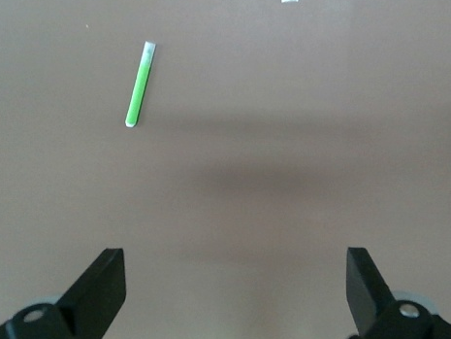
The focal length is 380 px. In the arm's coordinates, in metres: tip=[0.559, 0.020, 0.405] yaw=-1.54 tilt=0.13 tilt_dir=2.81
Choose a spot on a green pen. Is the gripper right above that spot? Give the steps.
Green pen: at (150, 47)
Where the gripper would land: (265, 99)
Gap right in the image ≈ -0.166 m
Gap up in the image ≈ 0.080 m
Image right, in the arm's axes = (cos(yaw), sin(yaw)) = (cos(-1.54), sin(-1.54)) = (0.031, -1.000)
Image up, in the arm's axes = (-sin(yaw), cos(yaw)) = (1.000, 0.031)
Move = gap right × image right + gap up × image up = -0.166 × (0.031, -1.000) + 0.080 × (1.000, 0.031) = (0.075, 0.168) m
Goal = tip + move = (0.559, 0.020) + (0.075, 0.168) = (0.634, 0.188) m
Length of the move = √(0.075² + 0.168²) = 0.184 m
Lined up (within 0.02 m)? 0.184 ≥ 0.02, so no
